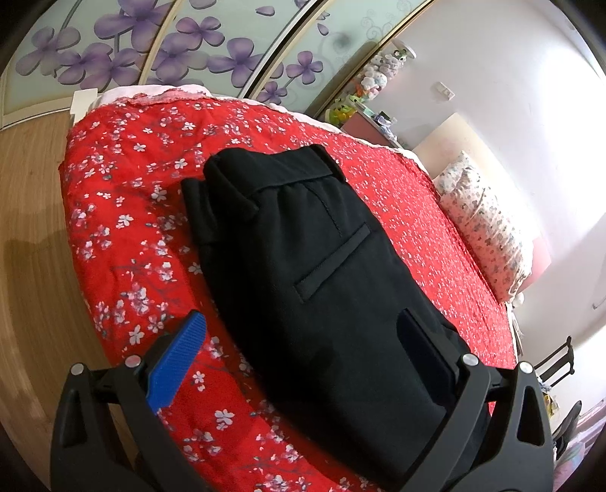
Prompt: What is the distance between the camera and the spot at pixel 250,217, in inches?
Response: 5.4 inches

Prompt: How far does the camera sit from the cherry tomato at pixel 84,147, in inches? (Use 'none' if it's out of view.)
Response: none

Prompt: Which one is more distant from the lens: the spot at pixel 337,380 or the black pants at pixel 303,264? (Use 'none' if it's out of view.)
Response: the black pants at pixel 303,264

